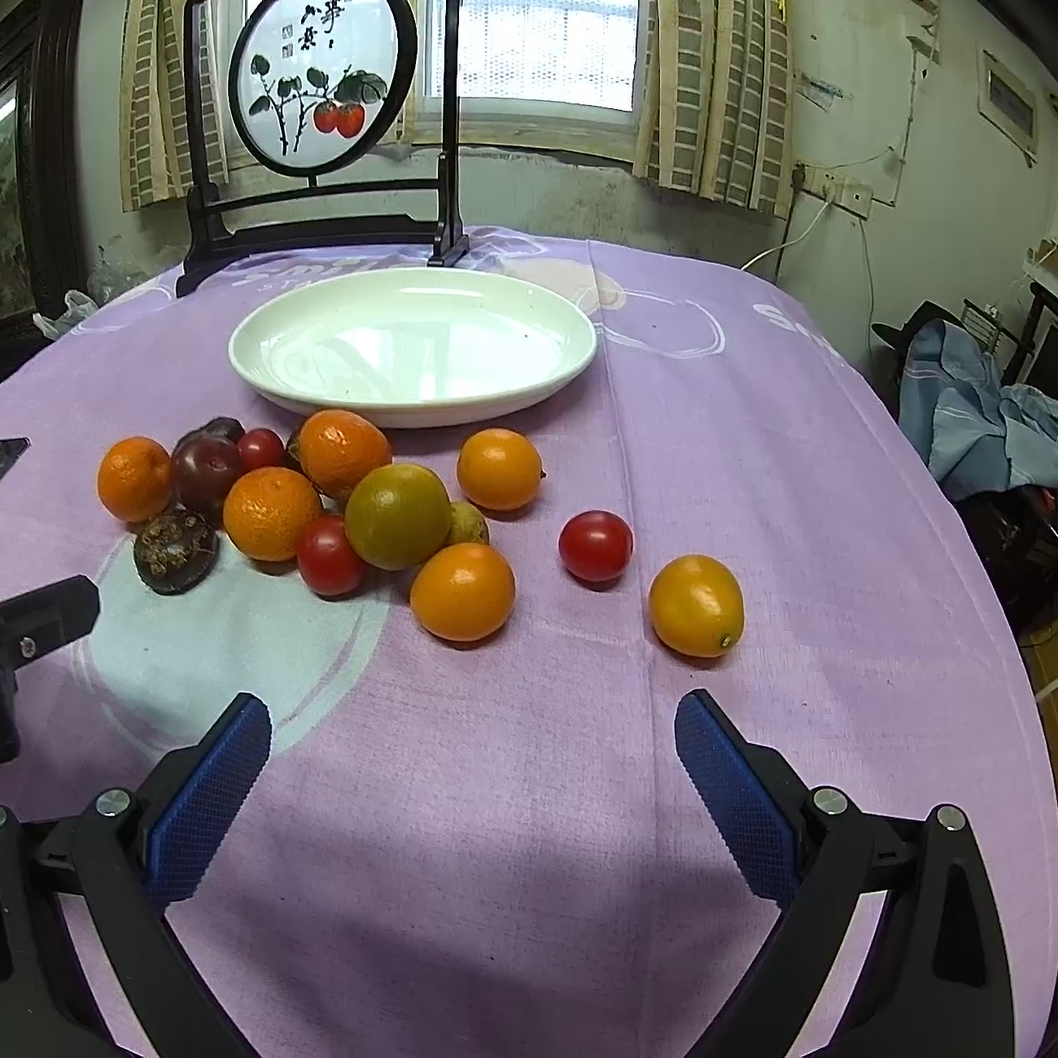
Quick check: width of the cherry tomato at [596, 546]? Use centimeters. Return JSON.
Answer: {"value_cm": 3}
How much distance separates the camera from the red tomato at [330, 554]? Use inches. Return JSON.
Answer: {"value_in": 7}
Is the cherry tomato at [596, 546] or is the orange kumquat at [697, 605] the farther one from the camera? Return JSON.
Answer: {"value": "cherry tomato"}
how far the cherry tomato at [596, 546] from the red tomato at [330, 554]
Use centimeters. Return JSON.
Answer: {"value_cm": 10}
